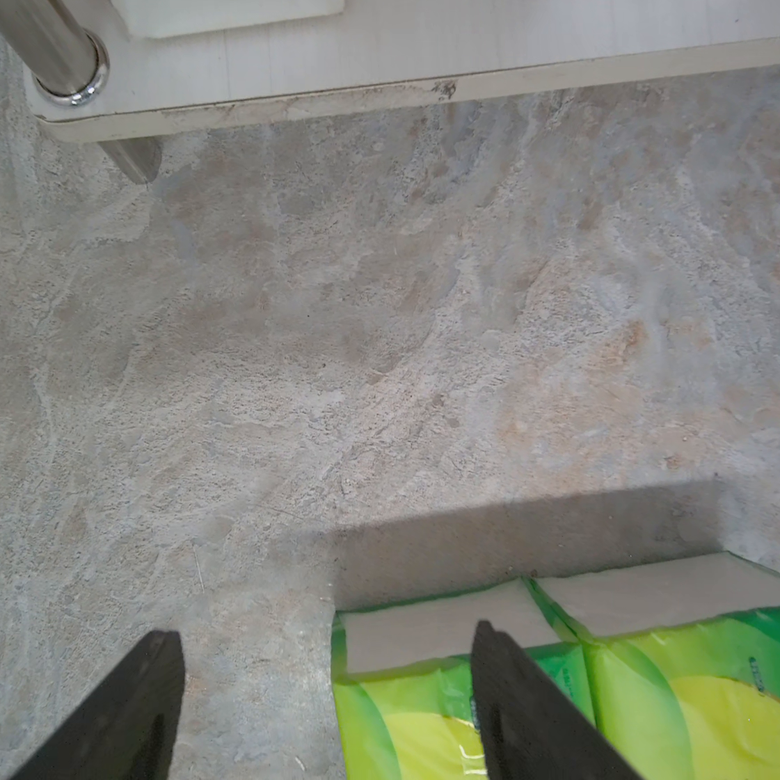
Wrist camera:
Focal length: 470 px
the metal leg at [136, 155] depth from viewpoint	23 cm
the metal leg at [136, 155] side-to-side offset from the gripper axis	left: 9 cm
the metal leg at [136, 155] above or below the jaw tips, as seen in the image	above
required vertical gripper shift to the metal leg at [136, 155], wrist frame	up: 8 cm
